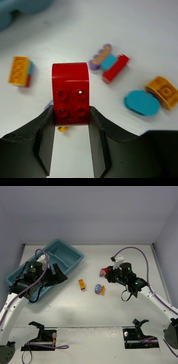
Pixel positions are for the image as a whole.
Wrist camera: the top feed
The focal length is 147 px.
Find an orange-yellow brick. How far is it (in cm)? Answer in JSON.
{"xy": [20, 71], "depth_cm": 31.7}
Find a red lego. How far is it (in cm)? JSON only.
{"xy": [69, 93], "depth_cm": 12.4}
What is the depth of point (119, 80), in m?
0.32
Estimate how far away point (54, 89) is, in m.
0.12
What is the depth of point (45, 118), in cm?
10.6
